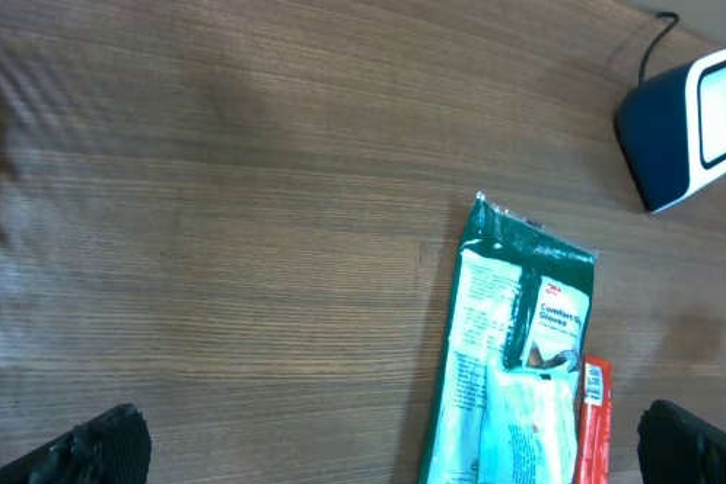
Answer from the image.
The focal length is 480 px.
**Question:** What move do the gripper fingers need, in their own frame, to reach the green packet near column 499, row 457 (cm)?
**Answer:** right: 6.9 centimetres, down: 18.3 centimetres, forward: 15.6 centimetres

